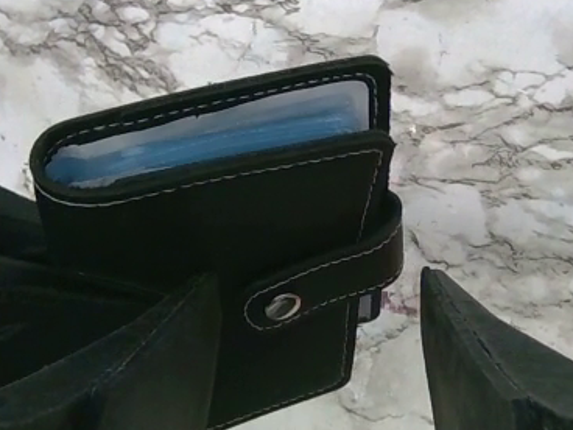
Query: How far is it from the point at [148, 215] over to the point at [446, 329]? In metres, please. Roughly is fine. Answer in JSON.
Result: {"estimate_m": 0.06}
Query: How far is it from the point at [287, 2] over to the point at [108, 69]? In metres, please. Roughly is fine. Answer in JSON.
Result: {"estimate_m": 0.13}
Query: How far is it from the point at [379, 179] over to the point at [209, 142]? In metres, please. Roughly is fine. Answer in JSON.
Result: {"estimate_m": 0.04}
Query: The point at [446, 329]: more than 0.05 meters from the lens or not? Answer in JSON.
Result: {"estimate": true}
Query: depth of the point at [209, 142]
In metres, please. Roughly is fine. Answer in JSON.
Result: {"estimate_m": 0.13}
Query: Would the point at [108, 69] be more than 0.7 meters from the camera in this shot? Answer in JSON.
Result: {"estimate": false}
